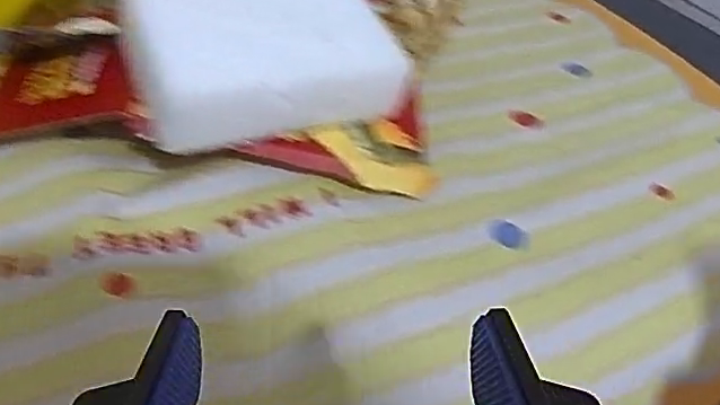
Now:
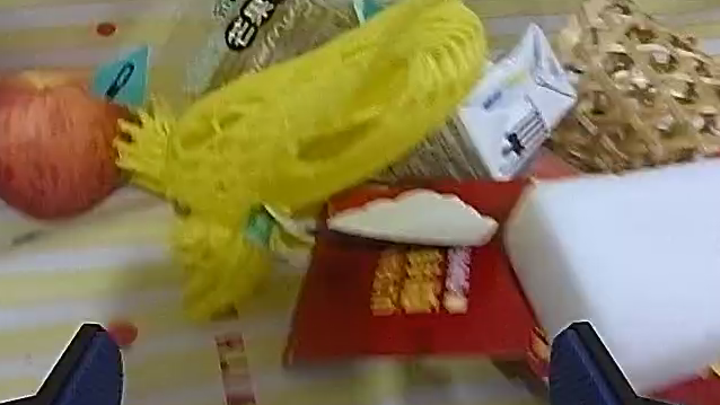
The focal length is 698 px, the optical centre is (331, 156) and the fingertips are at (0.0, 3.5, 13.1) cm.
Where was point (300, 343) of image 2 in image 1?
out of view
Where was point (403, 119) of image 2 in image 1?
out of view
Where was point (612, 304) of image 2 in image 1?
[182, 65]
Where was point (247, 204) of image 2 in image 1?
out of view
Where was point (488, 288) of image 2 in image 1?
[107, 75]
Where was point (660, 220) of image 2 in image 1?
[244, 7]
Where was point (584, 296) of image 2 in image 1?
[157, 60]
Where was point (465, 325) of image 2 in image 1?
[85, 101]
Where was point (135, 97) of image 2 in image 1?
out of view
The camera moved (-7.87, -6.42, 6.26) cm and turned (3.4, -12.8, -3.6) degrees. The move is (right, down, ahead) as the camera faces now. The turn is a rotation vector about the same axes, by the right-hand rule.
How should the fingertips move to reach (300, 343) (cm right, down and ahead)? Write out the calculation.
Same point in image 1: out of view, so can't triangulate
Depth: about 23.3 cm
Right of the camera: about -1.1 cm
Down from the camera: about 6.4 cm
Offset = (right, down, depth) - fingertips = (-1.1, 6.4, 23.3) - (0.0, 3.5, 13.1) = (-1.1, 2.9, 10.2) cm
Between the fingers? no
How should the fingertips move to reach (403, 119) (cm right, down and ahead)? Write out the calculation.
Same point in image 1: out of view, so can't triangulate
Depth: about 23.4 cm
Right of the camera = (x - centre x) * depth / focal length = (403 - 331) * 23.4 / 698 = 2.4 cm
Down from the camera = (y - centre y) * depth / focal length = (119 - 156) * 23.4 / 698 = -1.2 cm
Offset = (right, down, depth) - fingertips = (2.4, -1.2, 23.4) - (0.0, 3.5, 13.1) = (2.4, -4.7, 10.3) cm
Between the fingers? no
